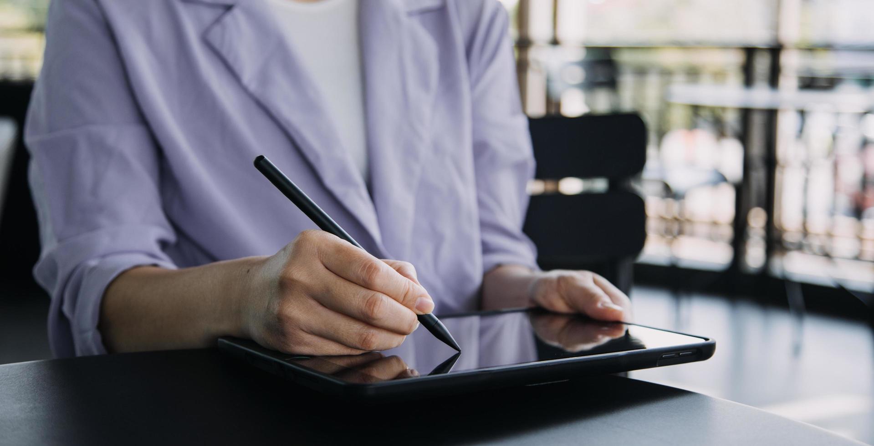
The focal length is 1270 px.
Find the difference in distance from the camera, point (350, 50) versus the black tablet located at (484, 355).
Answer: 33.3 cm
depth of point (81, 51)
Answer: 85.5 cm
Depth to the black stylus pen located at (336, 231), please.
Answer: 71.2 cm
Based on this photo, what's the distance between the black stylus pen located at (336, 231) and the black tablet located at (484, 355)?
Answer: 11.5 cm
